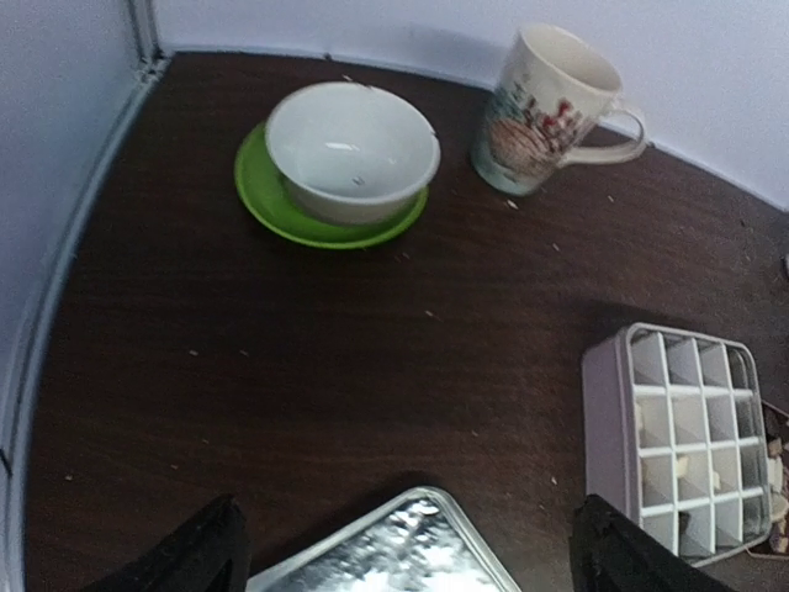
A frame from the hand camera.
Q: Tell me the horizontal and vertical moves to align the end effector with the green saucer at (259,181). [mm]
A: 114 millimetres to the left, then 53 millimetres up
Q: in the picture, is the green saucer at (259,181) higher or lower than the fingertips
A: higher
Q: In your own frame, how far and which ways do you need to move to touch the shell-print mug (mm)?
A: 104 millimetres to the right, then 125 millimetres up, then 229 millimetres forward
